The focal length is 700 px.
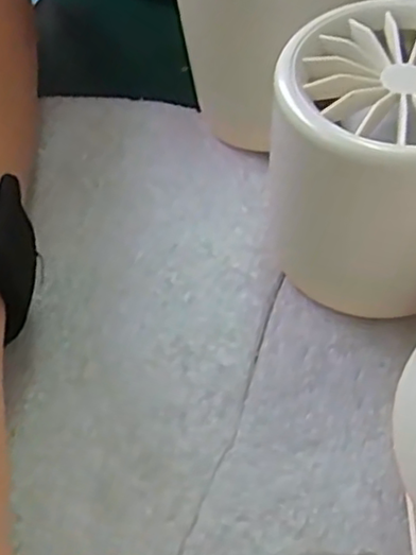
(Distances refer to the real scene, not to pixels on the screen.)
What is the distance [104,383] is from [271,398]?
4.0 centimetres

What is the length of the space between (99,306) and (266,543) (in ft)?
0.243

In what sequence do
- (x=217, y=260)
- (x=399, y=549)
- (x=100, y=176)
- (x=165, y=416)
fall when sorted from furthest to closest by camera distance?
1. (x=100, y=176)
2. (x=217, y=260)
3. (x=165, y=416)
4. (x=399, y=549)

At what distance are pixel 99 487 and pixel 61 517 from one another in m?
0.010

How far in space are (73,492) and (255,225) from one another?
0.280ft

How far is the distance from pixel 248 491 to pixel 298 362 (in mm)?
34

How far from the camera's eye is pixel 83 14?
31.3cm

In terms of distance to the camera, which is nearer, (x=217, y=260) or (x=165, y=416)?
(x=165, y=416)

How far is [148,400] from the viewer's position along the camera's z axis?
0.539 ft

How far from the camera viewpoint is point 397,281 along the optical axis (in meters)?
0.164

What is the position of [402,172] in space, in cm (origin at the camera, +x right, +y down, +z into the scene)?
(3.7, -2.0, 13.4)

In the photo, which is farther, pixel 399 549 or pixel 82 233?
pixel 82 233

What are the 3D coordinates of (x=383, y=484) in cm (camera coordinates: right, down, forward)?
(3.8, 4.5, 14.8)

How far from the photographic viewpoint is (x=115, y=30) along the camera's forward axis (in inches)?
12.15

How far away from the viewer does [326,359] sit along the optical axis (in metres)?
0.167

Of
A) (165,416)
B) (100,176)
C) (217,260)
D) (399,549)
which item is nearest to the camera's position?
(399,549)

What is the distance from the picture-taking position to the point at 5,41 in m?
0.232

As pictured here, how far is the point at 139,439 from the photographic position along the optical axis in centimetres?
15.9

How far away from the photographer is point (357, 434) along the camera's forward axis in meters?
0.156

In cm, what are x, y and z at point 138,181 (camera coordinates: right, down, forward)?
(-2.1, -2.9, 21.3)

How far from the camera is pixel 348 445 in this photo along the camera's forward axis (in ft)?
0.507

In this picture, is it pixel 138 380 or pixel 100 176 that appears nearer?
pixel 138 380

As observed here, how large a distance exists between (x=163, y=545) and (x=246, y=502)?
0.020m
